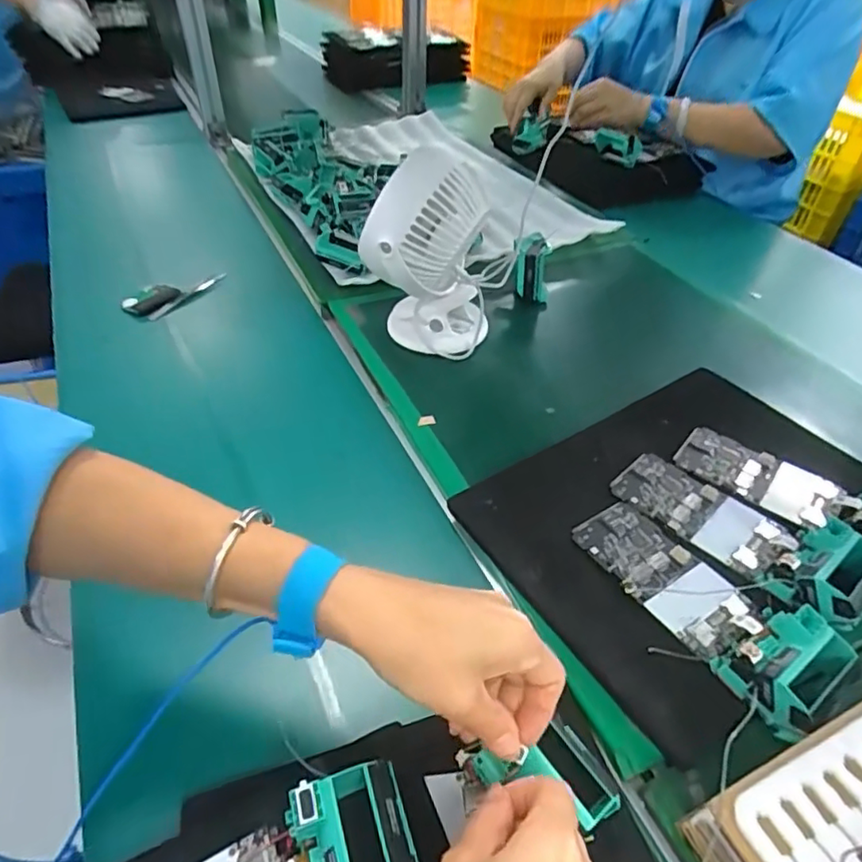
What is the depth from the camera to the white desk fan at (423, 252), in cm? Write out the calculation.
Edge pixels: (430, 145), (424, 354)
Real size across the view ≈ 22.3 cm
Size in the image = √((430 − 424)² + (354 − 145)²) = 209 px
Focal length ≈ 590 px
Distance from the camera = focal length × real size ÷ size in the image = 590 × 22.3 ÷ 209 = 63.0 cm
